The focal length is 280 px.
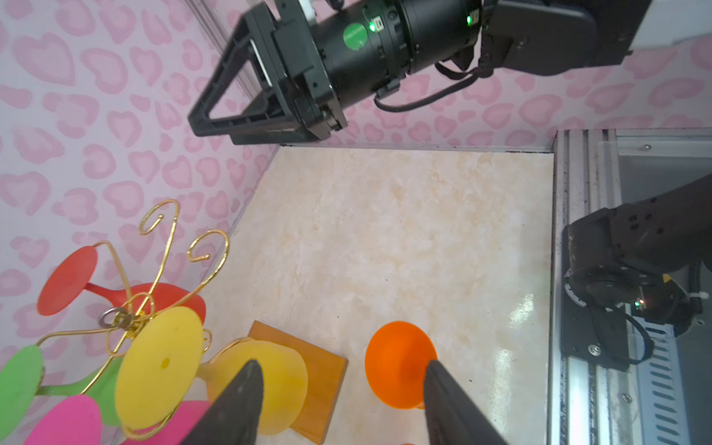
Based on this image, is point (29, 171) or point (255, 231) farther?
point (255, 231)

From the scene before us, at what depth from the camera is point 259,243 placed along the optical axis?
69.3 cm

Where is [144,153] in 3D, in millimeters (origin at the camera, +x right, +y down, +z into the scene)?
(-446, -135, 558)

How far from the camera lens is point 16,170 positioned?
1.324ft

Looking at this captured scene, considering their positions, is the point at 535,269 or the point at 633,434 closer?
the point at 633,434

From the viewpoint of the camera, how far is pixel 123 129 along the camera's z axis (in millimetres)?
519

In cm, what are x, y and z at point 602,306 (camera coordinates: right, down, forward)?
(34.2, 10.9, 41.2)

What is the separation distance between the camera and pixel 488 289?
1.600 feet

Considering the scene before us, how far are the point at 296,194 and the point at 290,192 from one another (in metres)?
0.023

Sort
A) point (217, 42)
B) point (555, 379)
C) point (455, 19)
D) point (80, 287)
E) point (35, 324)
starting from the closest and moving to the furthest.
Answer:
point (455, 19), point (80, 287), point (555, 379), point (35, 324), point (217, 42)

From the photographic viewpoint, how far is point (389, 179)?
26.31 inches

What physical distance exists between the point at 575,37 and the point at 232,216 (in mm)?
787

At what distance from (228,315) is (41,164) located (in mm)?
411

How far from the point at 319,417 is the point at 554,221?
504mm

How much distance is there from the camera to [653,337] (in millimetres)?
399

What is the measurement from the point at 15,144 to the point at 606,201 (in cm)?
96.2

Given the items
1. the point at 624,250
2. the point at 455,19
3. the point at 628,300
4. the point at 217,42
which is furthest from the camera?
the point at 217,42

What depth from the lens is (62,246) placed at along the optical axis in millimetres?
463

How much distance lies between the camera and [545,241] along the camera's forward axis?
0.500 metres

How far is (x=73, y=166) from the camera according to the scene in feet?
1.515

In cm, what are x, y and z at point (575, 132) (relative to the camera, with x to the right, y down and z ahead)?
(43.8, -17.0, 58.3)

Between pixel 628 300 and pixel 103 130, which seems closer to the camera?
pixel 628 300

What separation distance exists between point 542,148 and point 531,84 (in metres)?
0.156
